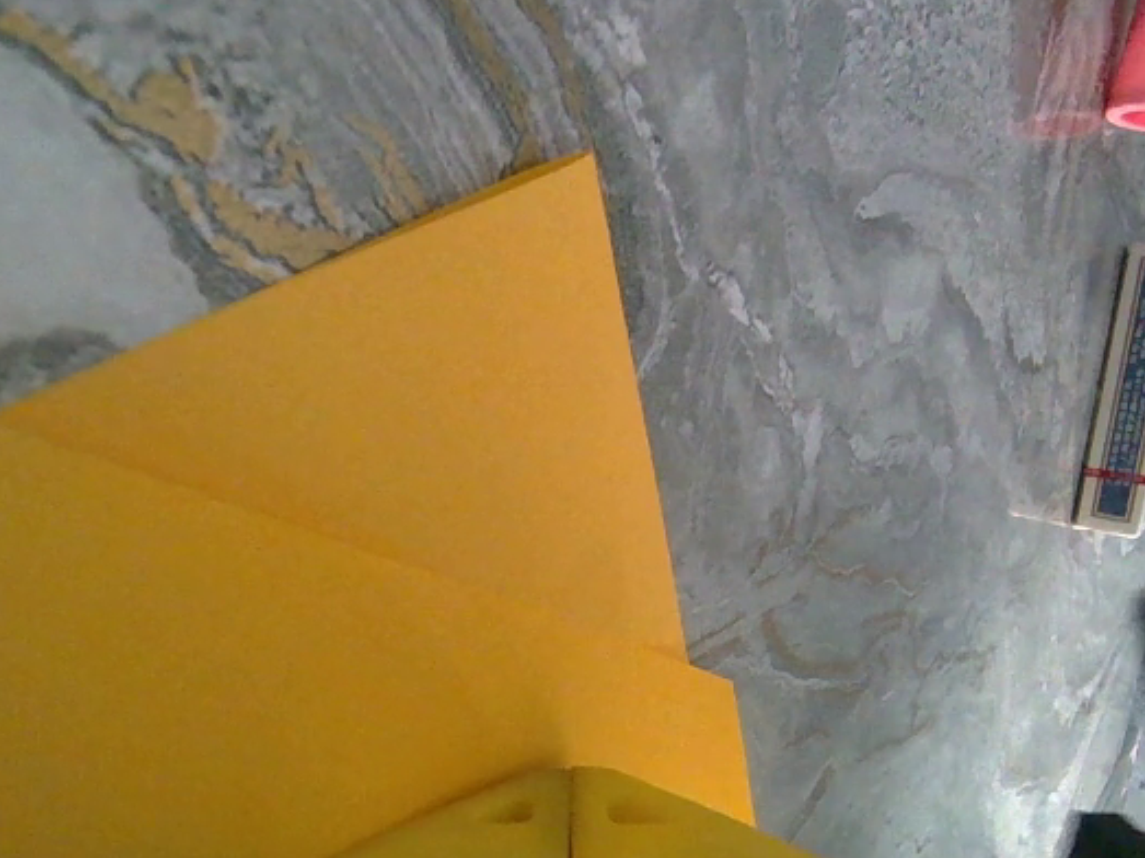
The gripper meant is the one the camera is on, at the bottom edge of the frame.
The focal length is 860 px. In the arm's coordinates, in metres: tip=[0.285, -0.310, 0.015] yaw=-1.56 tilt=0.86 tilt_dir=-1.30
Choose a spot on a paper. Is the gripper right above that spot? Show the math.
Paper: at (281, 563)
Where the gripper would land: (544, 808)
Gap right in the picture ≈ -0.031 m
Gap up in the picture ≈ 0.037 m
Picture right, in the arm's axes = (cos(yaw), sin(yaw)) = (cos(-1.56), sin(-1.56)) = (0.011, -1.000)
Picture up, in the arm's axes = (-sin(yaw), cos(yaw)) = (1.000, 0.011)
Move = gap right × picture right + gap up × picture up = -0.031 × (0.011, -1.000) + 0.037 × (1.000, 0.011) = (0.037, 0.031) m
Goal = tip + move = (0.285, -0.310) + (0.037, 0.031) = (0.322, -0.279) m
Distance to move = √(0.037² + 0.031²) = 0.048 m
Lined up (within 0.02 m)? 0.048 ≥ 0.02, so no
